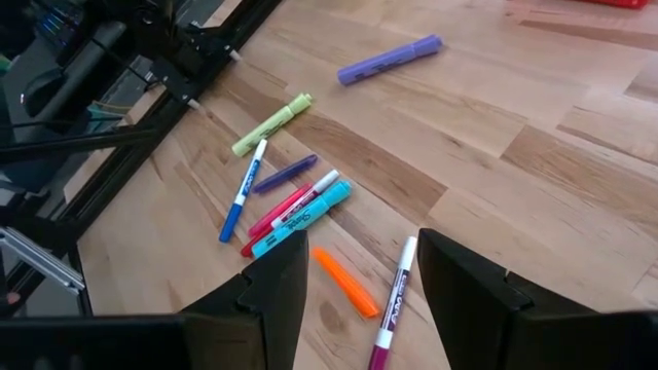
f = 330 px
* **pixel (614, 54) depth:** 11 in
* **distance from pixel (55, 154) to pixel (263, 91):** 13 in
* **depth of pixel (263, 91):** 19 in
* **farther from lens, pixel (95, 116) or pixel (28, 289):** pixel (95, 116)
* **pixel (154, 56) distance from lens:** 20 in
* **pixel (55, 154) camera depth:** 19 in
